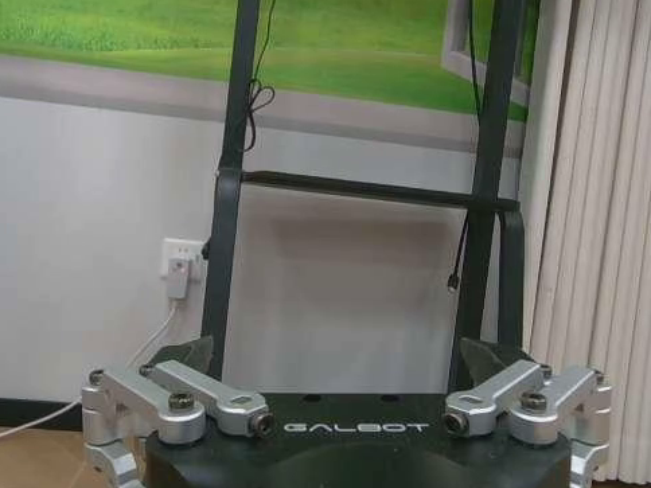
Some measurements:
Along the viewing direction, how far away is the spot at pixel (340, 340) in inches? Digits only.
47.4

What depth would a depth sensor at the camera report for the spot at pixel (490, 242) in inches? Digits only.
43.2

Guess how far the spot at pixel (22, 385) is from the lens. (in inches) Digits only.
43.8

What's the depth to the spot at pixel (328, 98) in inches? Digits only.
44.9

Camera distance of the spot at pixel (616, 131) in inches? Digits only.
43.0

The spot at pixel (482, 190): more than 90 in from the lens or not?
Nope.

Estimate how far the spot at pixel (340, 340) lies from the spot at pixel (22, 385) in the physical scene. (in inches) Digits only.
27.3

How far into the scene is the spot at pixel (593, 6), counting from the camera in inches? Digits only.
41.7

